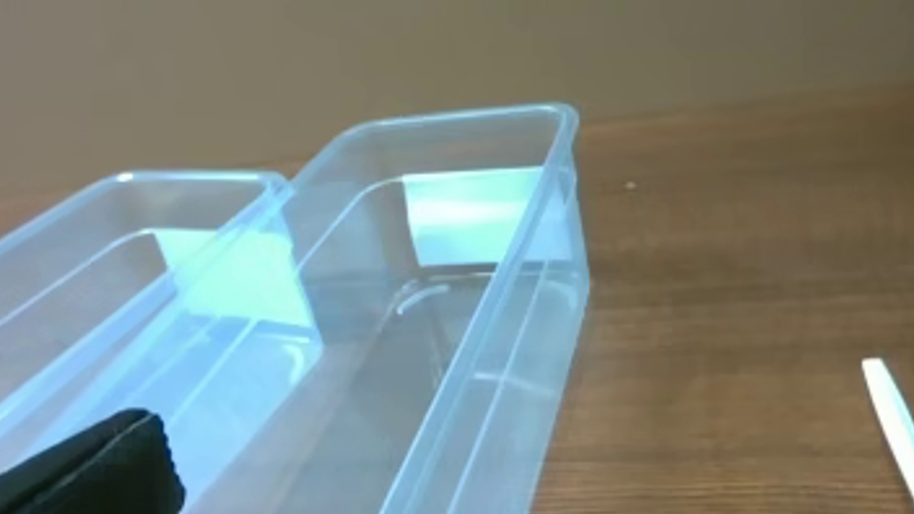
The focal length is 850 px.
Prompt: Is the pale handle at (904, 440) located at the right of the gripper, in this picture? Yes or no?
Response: Yes

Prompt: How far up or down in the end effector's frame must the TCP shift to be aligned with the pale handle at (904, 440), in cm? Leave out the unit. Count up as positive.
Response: -16.2

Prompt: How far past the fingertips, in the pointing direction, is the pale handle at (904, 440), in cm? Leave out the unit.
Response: 17.3

